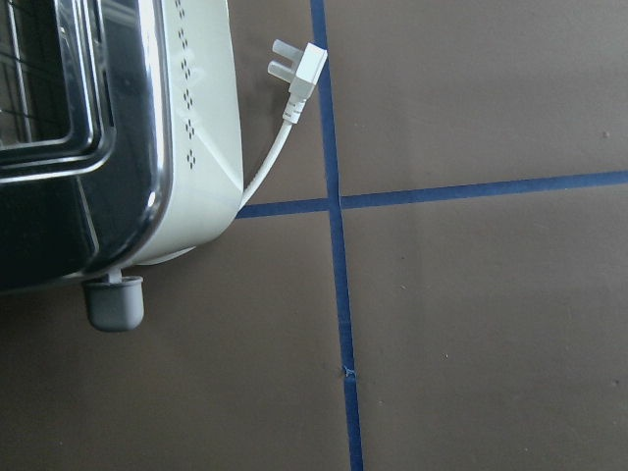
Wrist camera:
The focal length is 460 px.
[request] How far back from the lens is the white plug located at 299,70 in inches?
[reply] 12.2
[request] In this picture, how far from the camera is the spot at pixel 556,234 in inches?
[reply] 13.6
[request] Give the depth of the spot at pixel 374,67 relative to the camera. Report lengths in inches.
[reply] 13.4
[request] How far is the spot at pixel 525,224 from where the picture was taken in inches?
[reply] 13.6
